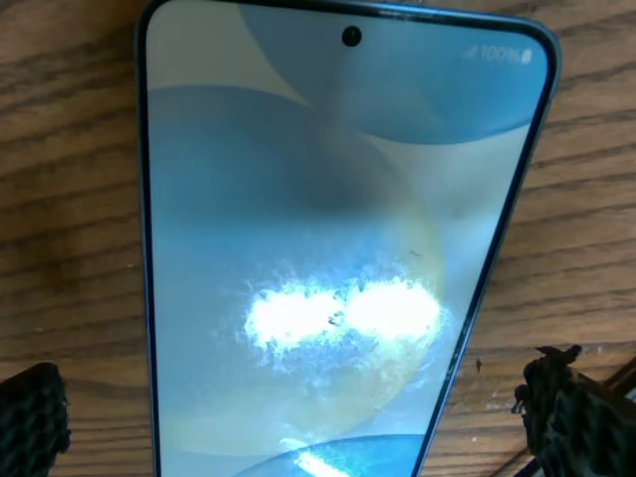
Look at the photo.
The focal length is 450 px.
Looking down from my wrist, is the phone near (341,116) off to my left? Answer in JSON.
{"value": false}
